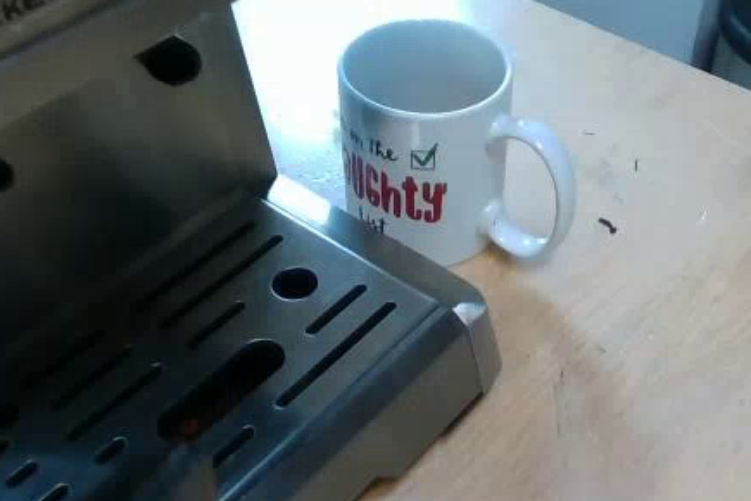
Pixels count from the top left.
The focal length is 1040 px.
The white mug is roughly 0.102 metres across.
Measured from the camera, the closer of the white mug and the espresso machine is the espresso machine.
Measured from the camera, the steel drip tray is 0.392 metres away.
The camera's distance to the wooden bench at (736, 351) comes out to 0.491 metres.
